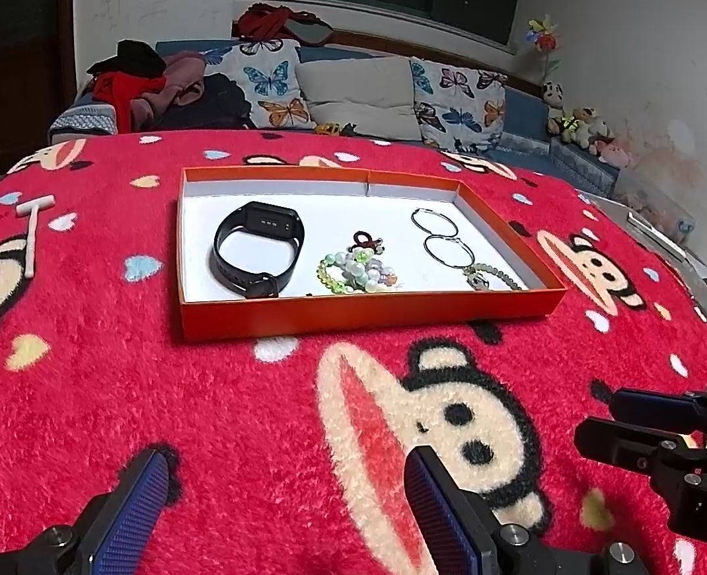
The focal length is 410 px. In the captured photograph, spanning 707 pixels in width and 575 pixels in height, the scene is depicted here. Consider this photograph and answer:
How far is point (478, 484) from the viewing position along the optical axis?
0.697 feet

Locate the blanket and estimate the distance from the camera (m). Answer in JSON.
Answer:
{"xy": [152, 388], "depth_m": 0.214}

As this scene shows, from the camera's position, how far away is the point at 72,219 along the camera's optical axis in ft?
1.110

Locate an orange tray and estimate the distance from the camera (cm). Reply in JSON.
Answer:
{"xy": [371, 316], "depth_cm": 28.5}

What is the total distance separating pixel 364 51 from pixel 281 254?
2261mm

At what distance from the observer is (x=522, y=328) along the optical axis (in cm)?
34.3

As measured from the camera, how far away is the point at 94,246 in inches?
12.20

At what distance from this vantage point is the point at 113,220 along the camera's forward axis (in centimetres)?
34.6

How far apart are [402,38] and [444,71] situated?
28.14 inches

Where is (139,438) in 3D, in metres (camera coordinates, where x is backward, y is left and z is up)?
(-0.187, 0.115, -0.081)

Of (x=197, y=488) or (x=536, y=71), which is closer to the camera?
(x=197, y=488)

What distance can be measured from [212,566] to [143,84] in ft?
5.705

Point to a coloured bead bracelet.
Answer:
(357, 273)

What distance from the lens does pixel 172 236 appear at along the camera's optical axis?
339 mm

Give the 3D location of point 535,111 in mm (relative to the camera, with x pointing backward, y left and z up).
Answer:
(-2429, -1290, 1235)

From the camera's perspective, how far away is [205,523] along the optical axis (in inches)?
6.36

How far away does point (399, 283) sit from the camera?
34.4cm

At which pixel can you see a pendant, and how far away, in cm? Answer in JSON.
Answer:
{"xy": [489, 279], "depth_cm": 38.7}

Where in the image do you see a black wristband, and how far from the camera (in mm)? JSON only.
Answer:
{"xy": [255, 250], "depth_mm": 341}

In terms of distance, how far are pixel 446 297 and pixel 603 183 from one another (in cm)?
245.7

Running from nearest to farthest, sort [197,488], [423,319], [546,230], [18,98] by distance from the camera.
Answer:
[197,488] < [423,319] < [546,230] < [18,98]

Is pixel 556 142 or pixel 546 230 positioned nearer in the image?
pixel 546 230
